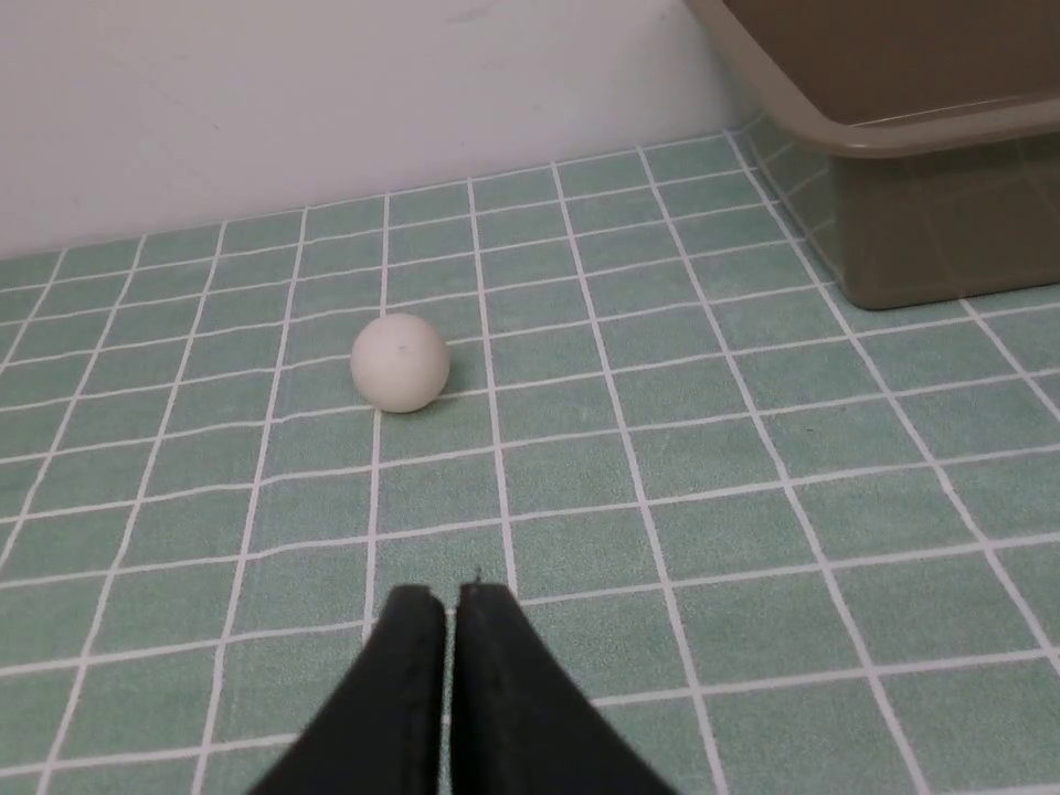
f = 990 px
A grasp on the ball requires a jaw opening of about four centimetres.
The box has a depth from the camera of thirty-four centimetres.
